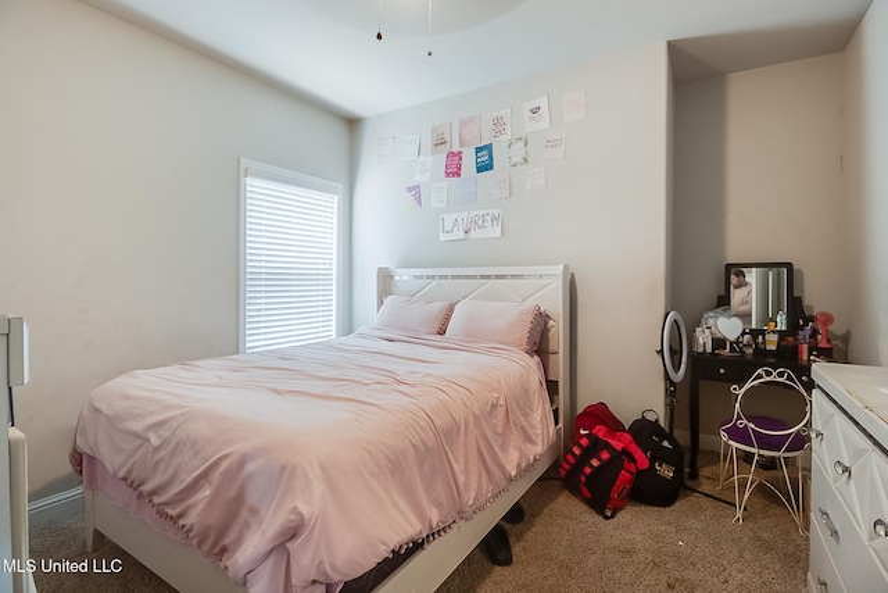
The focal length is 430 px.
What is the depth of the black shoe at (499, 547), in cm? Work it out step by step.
Edge pixels: (497, 523), (507, 566)
True size across the view ≈ 18.7 cm
Size in the image = sqrt((507 - 497)^2 + (566 - 523)^2) = 44 px
Depth = focal length * true size / size in the image = 430 * 18.7 / 44 = 182.8 cm
